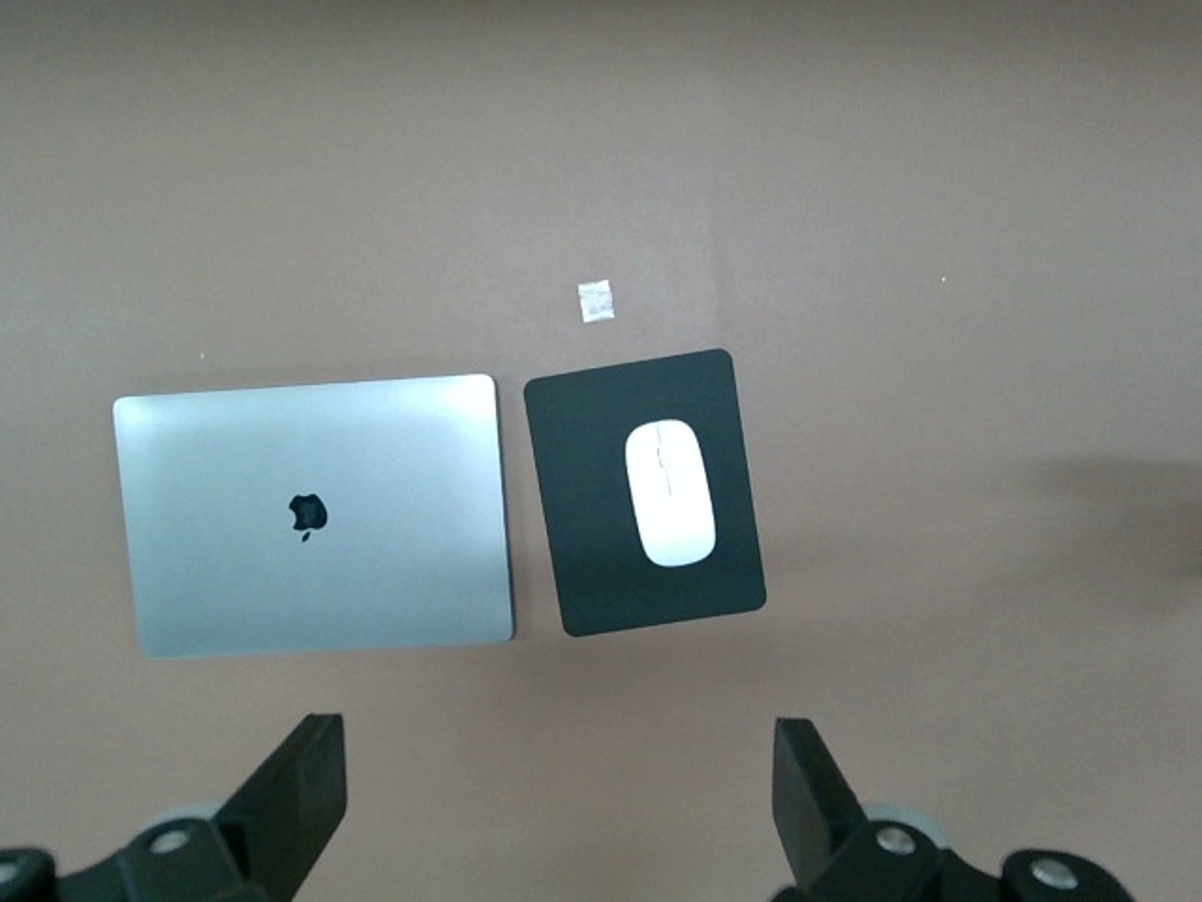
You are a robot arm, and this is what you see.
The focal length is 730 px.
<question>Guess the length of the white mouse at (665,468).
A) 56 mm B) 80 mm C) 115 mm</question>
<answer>C</answer>
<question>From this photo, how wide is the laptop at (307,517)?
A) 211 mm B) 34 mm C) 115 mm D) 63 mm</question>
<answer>A</answer>
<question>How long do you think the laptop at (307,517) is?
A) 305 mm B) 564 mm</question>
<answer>A</answer>
